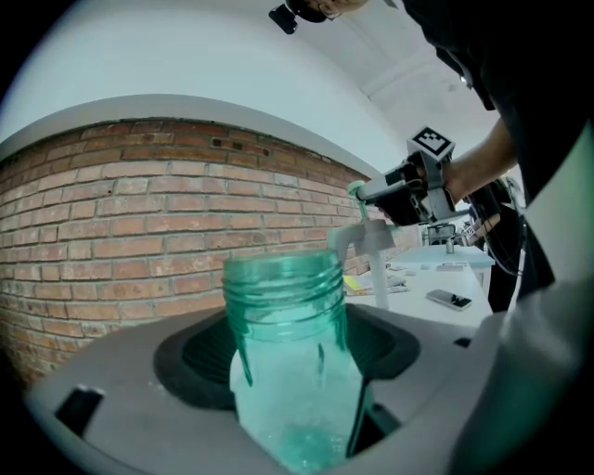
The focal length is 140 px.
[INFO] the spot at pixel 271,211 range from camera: 0.502 meters
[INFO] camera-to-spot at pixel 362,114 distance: 0.865 meters
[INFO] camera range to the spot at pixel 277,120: 0.403 meters
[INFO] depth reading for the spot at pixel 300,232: 0.566 meters
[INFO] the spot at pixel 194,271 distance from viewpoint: 0.342 meters
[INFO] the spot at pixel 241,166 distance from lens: 0.453 meters
